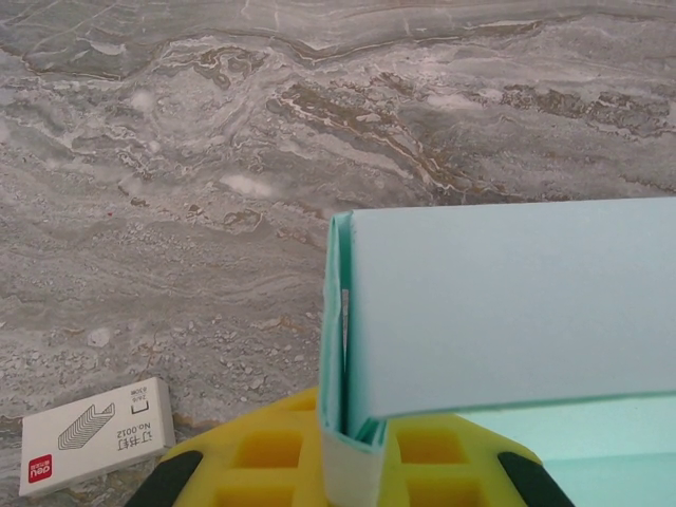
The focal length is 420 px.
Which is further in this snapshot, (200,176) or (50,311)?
(200,176)

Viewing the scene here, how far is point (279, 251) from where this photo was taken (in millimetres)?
230

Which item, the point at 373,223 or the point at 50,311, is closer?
the point at 373,223

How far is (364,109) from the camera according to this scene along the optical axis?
0.289 meters

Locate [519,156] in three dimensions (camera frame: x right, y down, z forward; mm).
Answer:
(115, -64, 270)

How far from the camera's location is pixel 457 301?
0.185ft

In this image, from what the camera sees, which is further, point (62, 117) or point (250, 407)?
point (62, 117)

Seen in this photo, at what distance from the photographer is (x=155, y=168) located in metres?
0.258

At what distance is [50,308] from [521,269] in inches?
9.18

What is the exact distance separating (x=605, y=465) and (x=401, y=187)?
17.1 cm

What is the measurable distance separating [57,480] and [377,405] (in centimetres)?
17.6

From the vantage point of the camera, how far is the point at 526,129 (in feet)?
0.929

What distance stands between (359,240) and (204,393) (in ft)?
0.518

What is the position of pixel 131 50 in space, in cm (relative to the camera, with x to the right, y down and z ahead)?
(-16.3, -15.7, 31.6)

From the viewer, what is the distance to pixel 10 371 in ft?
0.638

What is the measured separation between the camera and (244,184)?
0.253m

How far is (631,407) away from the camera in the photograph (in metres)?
0.116
